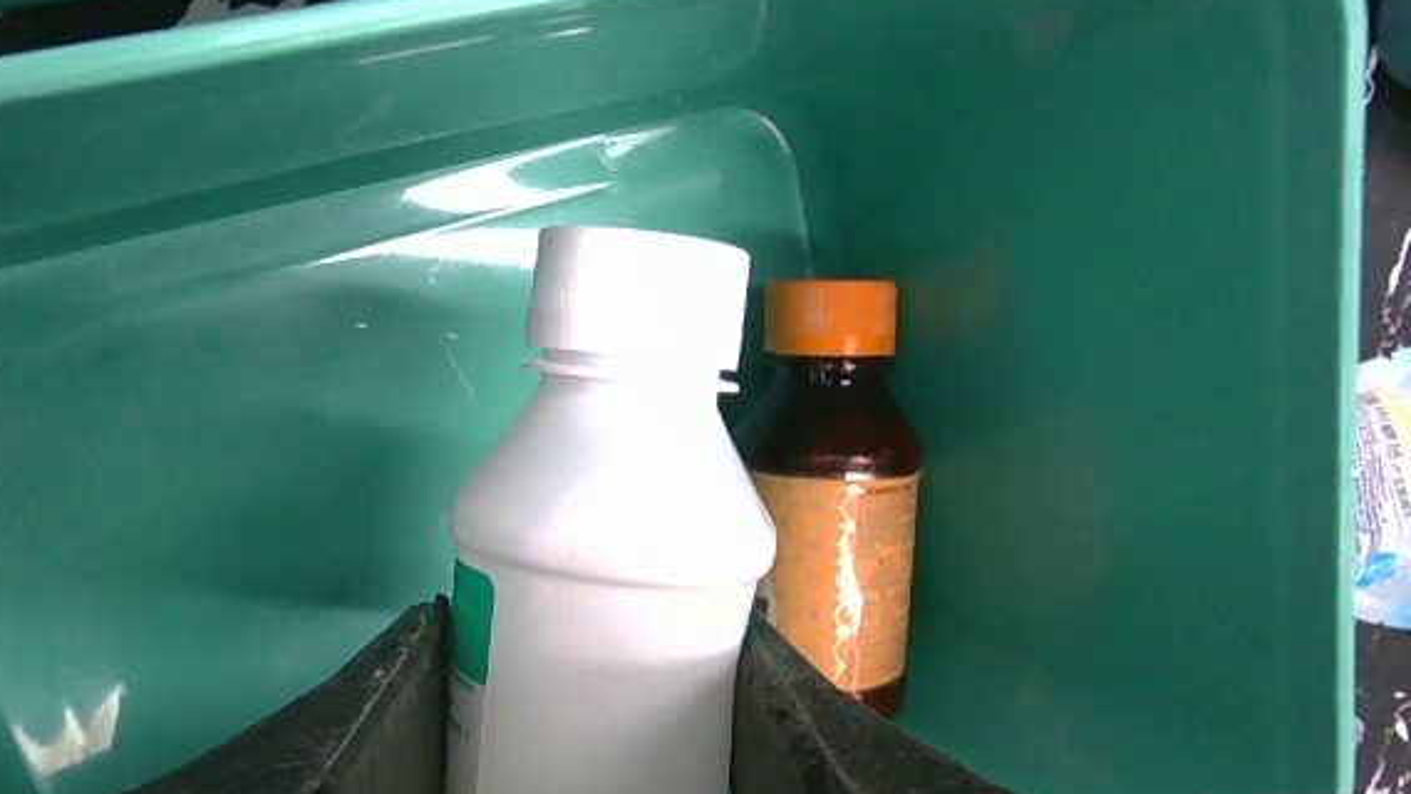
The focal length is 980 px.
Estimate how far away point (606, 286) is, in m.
0.116
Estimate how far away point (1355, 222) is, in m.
0.128
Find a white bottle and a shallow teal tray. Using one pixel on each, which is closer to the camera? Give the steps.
White bottle: at (613, 532), depth ≈ 11.4 cm
Shallow teal tray: at (174, 321), depth ≈ 18.9 cm
Depths: 11.4 < 18.9
Closer: white bottle
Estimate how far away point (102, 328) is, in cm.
18.5
